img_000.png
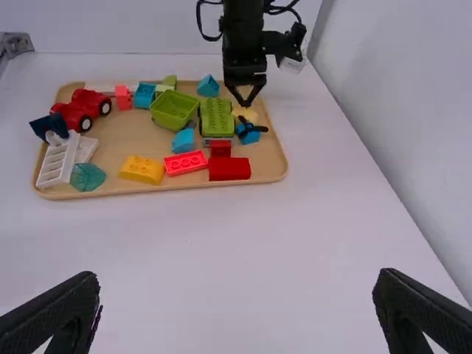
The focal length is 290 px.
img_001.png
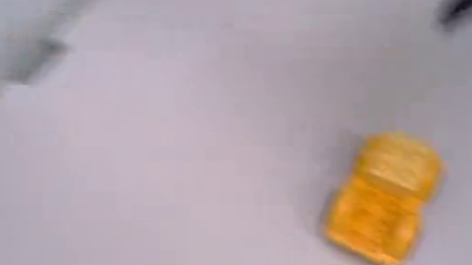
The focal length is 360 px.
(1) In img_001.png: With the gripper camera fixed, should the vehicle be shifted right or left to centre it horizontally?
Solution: Left.
